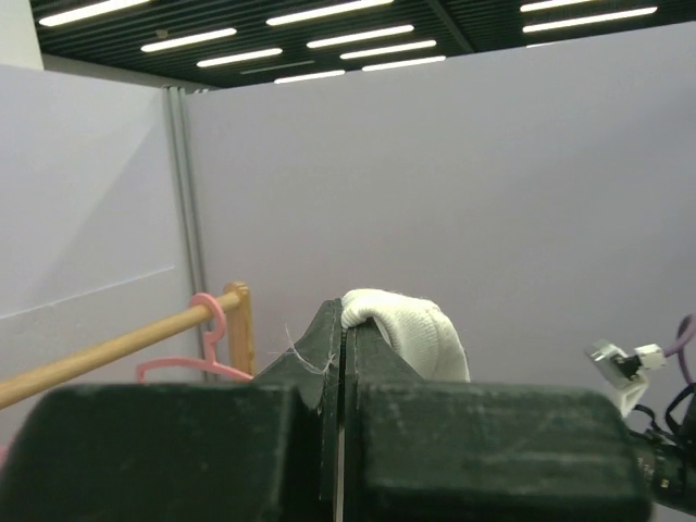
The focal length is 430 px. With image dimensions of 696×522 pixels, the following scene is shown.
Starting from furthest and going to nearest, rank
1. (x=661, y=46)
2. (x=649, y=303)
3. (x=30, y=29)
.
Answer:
(x=30, y=29) → (x=649, y=303) → (x=661, y=46)

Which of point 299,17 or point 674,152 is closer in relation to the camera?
point 674,152

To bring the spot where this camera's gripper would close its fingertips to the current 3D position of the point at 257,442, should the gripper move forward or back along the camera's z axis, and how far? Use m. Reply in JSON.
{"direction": "back", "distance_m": 0.116}

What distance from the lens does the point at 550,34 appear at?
12.678ft

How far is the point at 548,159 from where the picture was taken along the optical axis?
649 millimetres

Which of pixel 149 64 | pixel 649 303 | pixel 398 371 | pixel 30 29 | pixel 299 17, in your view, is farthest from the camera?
pixel 149 64

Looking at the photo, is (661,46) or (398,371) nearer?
(398,371)

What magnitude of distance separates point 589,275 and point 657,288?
9.1cm

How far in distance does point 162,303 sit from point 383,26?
3727mm

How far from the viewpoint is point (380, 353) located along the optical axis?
0.096m

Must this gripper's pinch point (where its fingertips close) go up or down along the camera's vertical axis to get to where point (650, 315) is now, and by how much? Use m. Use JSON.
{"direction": "down", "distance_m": 0.064}

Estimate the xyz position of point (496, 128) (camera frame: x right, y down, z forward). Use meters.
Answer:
(0.233, -0.210, 0.667)

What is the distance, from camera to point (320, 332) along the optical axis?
0.111m

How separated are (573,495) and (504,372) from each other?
774 millimetres

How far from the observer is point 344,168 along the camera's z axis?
0.773 meters

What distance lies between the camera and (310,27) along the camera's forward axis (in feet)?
12.277

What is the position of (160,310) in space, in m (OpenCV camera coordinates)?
(-0.388, 0.099, 0.878)

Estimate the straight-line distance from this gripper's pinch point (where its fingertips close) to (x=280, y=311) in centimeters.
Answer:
76.7

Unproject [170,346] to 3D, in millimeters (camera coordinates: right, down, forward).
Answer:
(-380, 179, 906)

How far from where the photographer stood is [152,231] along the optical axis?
2.786 feet

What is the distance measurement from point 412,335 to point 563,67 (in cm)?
65.1

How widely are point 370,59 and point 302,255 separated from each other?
4.133 m

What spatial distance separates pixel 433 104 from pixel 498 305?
350 millimetres

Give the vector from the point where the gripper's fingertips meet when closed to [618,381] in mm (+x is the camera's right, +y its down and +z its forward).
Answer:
(260, 96, 253)

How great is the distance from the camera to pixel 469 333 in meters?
0.749

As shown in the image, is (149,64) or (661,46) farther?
(149,64)

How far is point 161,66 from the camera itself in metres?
4.608
